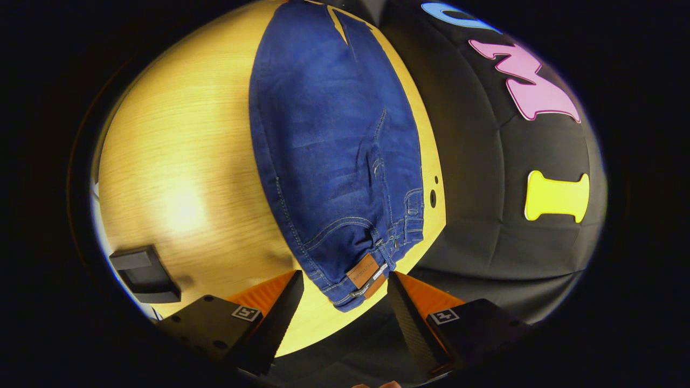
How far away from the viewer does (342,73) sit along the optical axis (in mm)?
180

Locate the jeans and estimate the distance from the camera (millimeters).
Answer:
(335,134), 175 millimeters

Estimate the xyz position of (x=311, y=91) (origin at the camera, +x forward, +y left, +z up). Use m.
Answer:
(0.152, 0.037, 0.132)

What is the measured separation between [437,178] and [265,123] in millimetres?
473

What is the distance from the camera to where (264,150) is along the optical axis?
129 mm

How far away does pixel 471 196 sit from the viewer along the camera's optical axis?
0.424 m

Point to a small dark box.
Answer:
(143, 271)

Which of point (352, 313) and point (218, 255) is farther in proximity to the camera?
point (352, 313)

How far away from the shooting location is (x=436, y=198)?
44.1 centimetres

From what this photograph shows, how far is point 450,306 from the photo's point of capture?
0.067m

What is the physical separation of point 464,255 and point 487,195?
25.2cm

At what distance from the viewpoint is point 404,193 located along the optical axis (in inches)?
11.16

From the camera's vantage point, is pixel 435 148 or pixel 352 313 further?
pixel 435 148

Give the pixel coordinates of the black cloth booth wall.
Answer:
(512,188)

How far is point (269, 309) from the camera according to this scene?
7.2 cm

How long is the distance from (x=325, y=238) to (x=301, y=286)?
0.194 feet

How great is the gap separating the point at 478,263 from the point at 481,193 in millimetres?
282

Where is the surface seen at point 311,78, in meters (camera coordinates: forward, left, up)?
(0.150, 0.040, 0.157)

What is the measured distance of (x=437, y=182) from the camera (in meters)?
0.454

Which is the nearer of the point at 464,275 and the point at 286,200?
the point at 286,200
